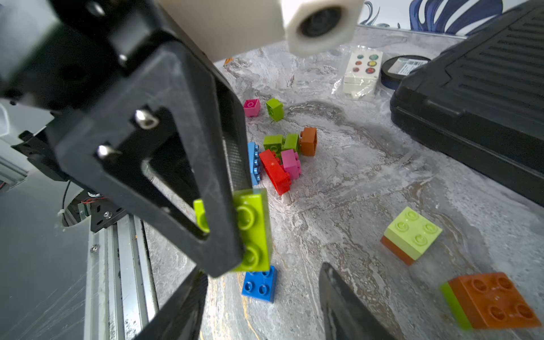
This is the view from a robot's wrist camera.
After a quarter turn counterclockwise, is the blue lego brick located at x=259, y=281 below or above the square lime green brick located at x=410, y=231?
below
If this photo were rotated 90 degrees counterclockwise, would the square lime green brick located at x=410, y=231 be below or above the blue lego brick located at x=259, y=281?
above
